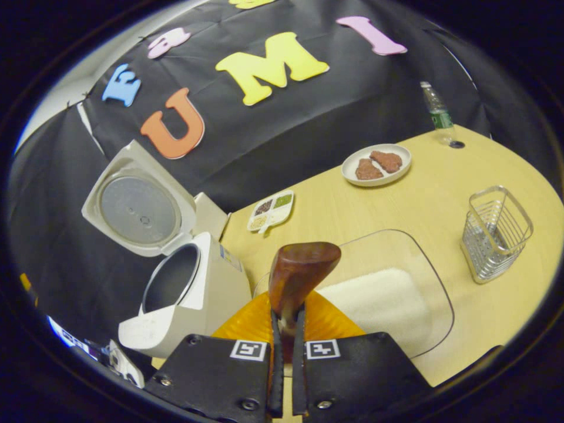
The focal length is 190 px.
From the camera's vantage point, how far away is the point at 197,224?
21.42 inches

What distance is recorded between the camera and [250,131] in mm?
633

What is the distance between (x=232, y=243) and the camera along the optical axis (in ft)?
1.83

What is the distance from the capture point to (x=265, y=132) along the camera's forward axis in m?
0.63

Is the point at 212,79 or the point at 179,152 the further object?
the point at 179,152

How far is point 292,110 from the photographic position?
0.58 meters

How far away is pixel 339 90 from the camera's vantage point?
1.668ft

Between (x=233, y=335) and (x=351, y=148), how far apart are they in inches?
27.42

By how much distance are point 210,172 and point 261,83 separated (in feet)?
1.47

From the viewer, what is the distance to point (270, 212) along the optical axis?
56.5 cm

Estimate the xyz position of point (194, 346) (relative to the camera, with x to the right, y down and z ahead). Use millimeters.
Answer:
(-38, 66, 55)

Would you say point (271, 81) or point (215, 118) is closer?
point (271, 81)

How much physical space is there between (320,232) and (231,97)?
0.62 m

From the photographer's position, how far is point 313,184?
0.59 m

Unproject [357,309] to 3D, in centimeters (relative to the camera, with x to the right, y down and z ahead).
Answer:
(10.0, 14.7, 20.7)

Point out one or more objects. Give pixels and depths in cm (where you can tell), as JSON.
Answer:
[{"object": "rice cooker", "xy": [190, 299]}, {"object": "wooden table", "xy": [501, 170]}, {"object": "wooden spoon", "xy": [296, 277], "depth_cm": 8.1}, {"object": "clear tray", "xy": [430, 277]}, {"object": "plate", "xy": [375, 164], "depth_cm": 47.4}, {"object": "divided dish", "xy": [271, 211], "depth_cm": 56.2}]

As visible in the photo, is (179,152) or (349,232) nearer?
(349,232)

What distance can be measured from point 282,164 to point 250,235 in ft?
1.07
